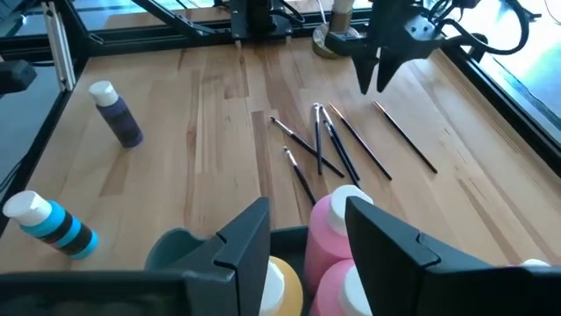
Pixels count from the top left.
Is the list [the pink bottle at (328,248), the purple bottle at (110,102)] already sorted by image x from largest to smallest, with x growing rightward?
Options: yes | no
yes
Sideways bump of the purple bottle at (110,102) with the gripper: leading edge is right or left, camera view?
Options: left | right
left
If a gradient fades the image to black at its top edge, which of the purple bottle at (110,102) or the pink bottle at (328,248) would be dimmed more?
Options: the pink bottle | the purple bottle
the purple bottle
Moving straight from the camera at a steady speed, which of the pink bottle at (328,248) or the purple bottle at (110,102) would be reached later?
Options: the pink bottle | the purple bottle
the purple bottle
